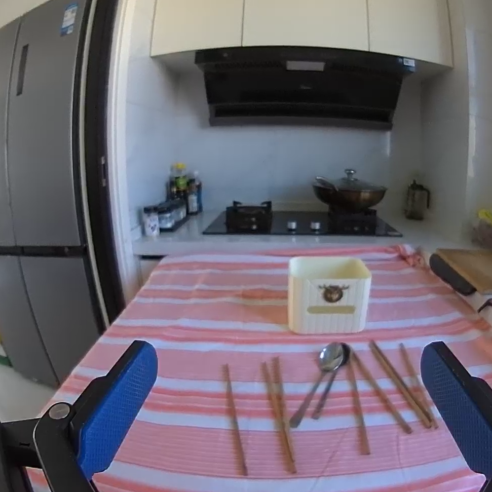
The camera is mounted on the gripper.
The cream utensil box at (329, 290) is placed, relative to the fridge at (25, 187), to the right in this shot.
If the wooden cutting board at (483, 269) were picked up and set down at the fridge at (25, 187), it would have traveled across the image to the left.
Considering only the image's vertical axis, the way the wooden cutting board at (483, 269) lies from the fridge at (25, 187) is down.
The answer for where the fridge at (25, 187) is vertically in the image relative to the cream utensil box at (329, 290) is up.
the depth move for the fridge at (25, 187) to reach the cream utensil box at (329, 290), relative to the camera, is closer
